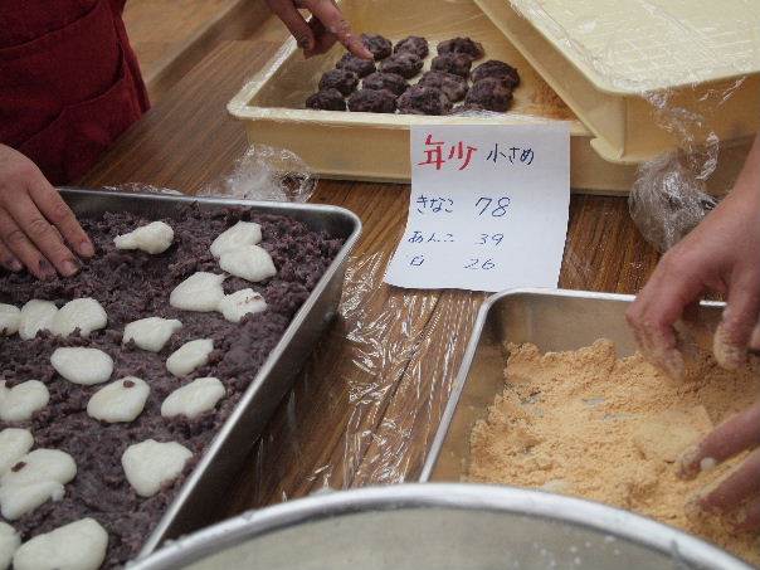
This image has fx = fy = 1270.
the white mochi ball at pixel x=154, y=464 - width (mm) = 50
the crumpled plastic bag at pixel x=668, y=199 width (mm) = 92
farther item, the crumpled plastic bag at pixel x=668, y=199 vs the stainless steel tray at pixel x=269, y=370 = crumpled plastic bag
